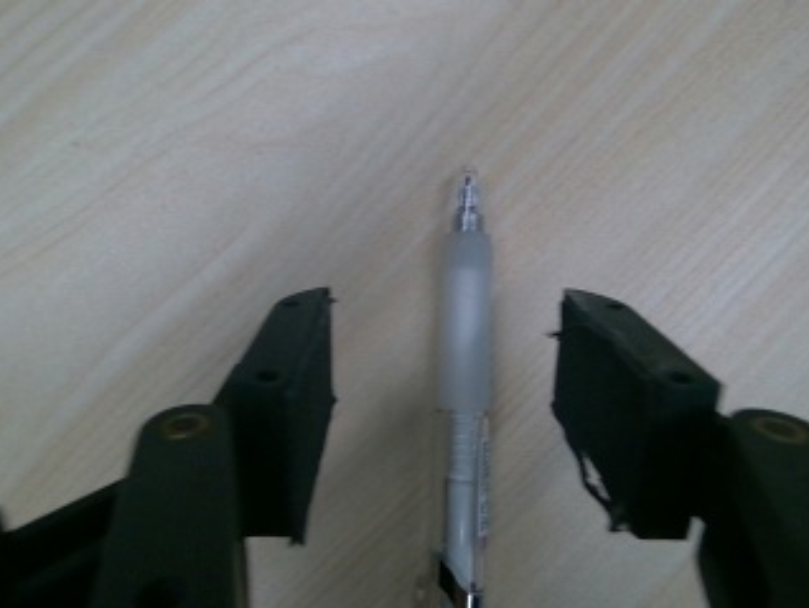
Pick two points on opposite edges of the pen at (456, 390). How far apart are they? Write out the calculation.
Physical size ~ 1.1 cm
Edge pixels: (438, 390), (489, 390)
Size in the image = 489 - 438 = 51 px
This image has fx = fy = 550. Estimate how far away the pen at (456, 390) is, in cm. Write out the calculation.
Distance from the camera = focal length * physical size / size in the image = 550 * 1.1 / 51 = 11.9 cm
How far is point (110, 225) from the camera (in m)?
0.13
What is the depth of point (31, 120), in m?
0.13
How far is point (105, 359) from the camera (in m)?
0.13
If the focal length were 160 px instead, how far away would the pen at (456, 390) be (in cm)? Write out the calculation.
Distance from the camera = focal length * physical size / size in the image = 160 * 1.1 / 51 = 3.5 cm
